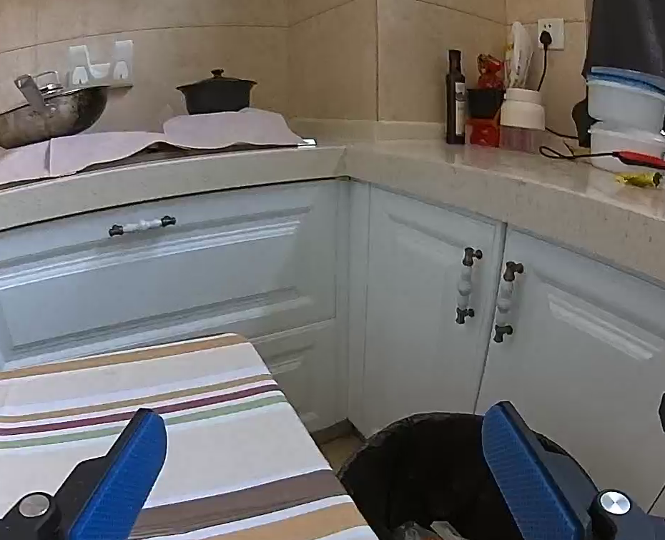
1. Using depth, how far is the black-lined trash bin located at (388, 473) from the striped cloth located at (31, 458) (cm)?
It comes to 36.3 cm.
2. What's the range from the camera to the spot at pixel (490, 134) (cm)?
99.6 cm.
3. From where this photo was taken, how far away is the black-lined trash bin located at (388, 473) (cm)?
About 44.1 cm from the camera.
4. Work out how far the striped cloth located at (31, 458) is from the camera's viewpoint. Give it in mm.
About 287 mm from the camera.
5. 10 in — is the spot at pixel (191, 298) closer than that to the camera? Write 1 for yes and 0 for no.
0
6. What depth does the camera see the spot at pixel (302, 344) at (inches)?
Maybe 37.9 in.
